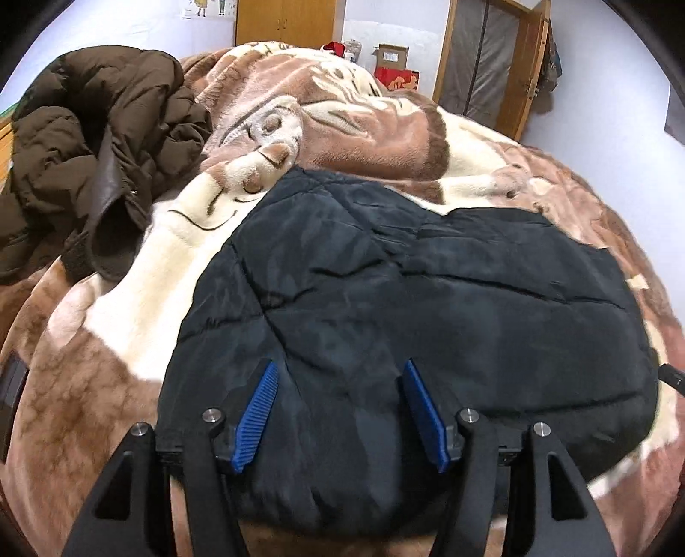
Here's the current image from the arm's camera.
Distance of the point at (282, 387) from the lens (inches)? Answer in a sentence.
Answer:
Along the camera's viewing axis, the point at (282, 387) is 4.3 in out.
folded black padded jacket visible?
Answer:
Yes.
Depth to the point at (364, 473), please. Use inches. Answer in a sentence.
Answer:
The point at (364, 473) lies at roughly 3.3 in from the camera.
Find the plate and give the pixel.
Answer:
I don't see any plate in this image.
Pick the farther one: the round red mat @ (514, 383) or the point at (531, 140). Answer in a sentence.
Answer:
This image doesn't seem to have a round red mat in it.
